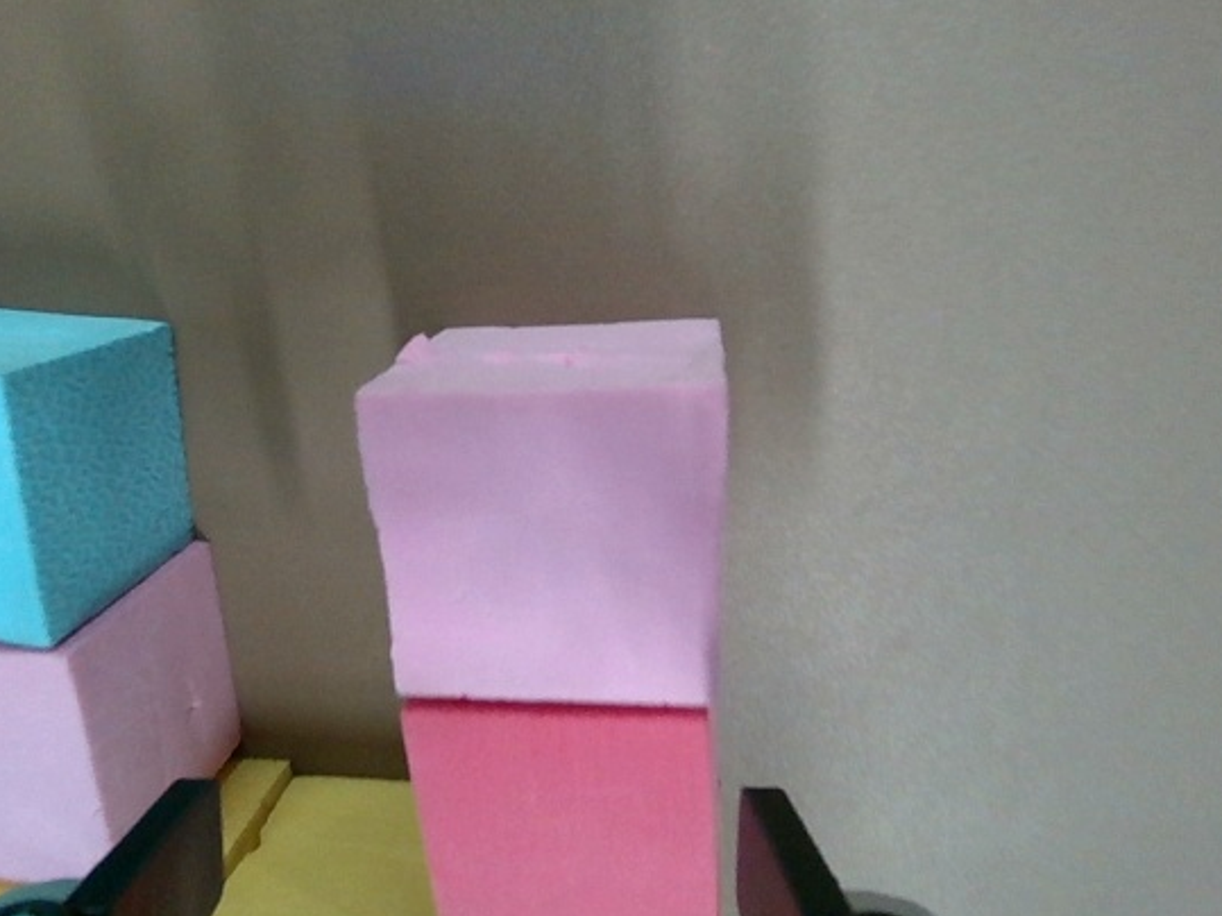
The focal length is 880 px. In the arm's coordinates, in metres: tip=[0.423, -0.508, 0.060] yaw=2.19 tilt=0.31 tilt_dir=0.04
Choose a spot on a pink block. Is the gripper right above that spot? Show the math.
Pink block: at (19, 760)
Going straight down, the gripper lands at: (490, 808)
Gap right in the picture ≈ -0.109 m
Gap up in the picture ≈ -0.005 m (as if seen from straight overhead; perspective puts the point's pixel above the landing spot)
Picture right, in the arm's axes = (cos(yaw), sin(yaw)) = (cos(2.19), sin(2.19)) = (-0.580, 0.814)
Picture up, in the arm's axes = (-sin(yaw), cos(yaw)) = (-0.814, -0.580)
Move = gap right × picture right + gap up × picture up = -0.109 × (-0.580, 0.814) + (-0.005) × (-0.814, -0.580) = (0.067, -0.086) m
New position = tip + move = (0.423, -0.508) + (0.067, -0.086) = (0.490, -0.594) m
Length of the move = √(0.067² + (-0.086)²) = 0.109 m
Lined up (within 0.02 m)? 0.109 ≥ 0.02, so no
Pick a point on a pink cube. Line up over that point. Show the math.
Pink cube: at (567, 817)
Going straight down, the gripper lands at: (490, 808)
Gap right in the picture ≈ 0.015 m
Gap up in the picture ≈ 0.000 m
Picture right, in the arm's axes = (cos(yaw), sin(yaw)) = (cos(2.19), sin(2.19)) = (-0.580, 0.814)
Picture up, in the arm's axes = (-sin(yaw), cos(yaw)) = (-0.814, -0.580)
Move = gap right × picture right + gap up × picture up = 0.015 × (-0.580, 0.814) + 0.000 × (-0.814, -0.580) = (-0.009, 0.012) m
New position = tip + move = (0.423, -0.508) + (-0.009, 0.012) = (0.414, -0.496) m
Length of the move = √((-0.009)² + 0.012²) = 0.015 m
Already lined up (within 0.02 m)? 0.015 < 0.02, so yes
